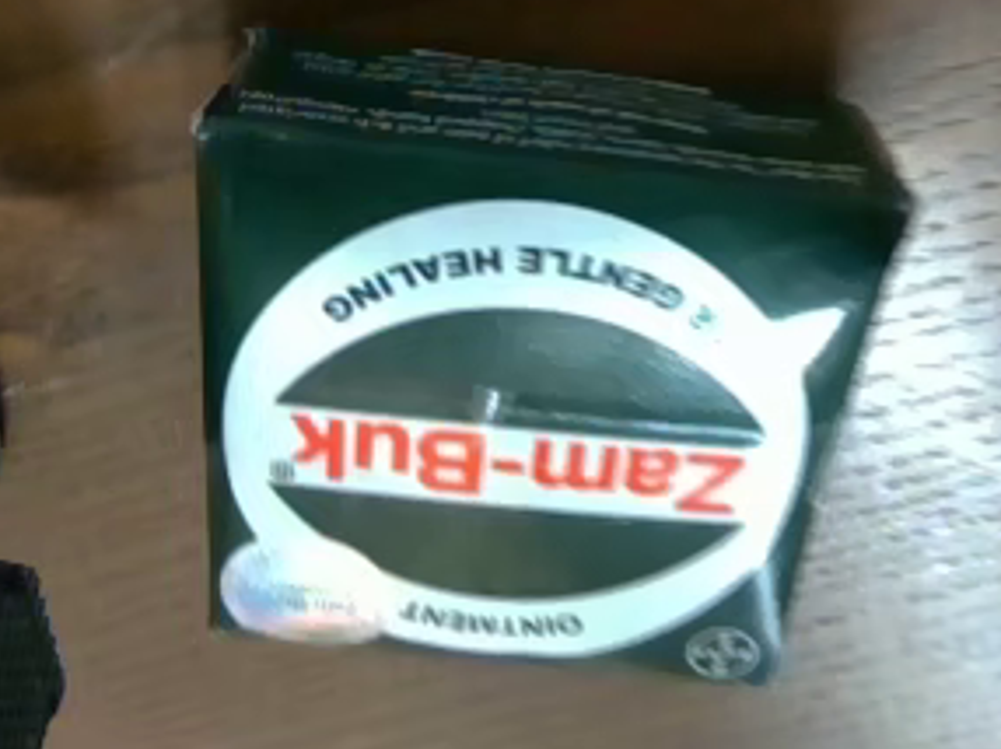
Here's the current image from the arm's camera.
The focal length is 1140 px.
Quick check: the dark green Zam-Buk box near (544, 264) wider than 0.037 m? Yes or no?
Yes
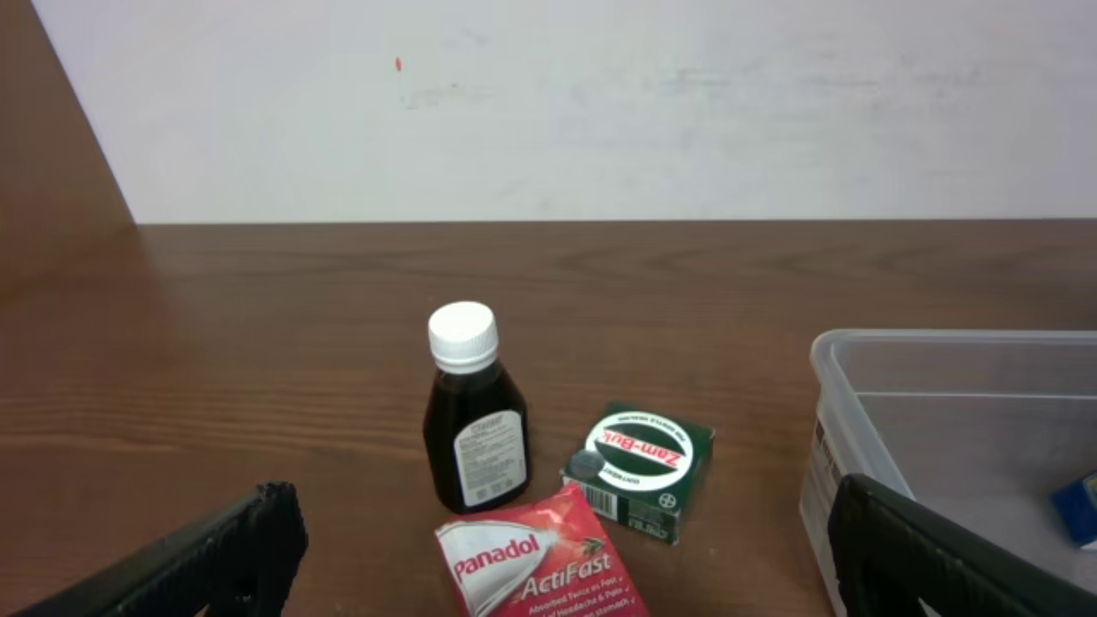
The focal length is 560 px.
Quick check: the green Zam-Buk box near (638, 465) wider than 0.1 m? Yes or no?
No
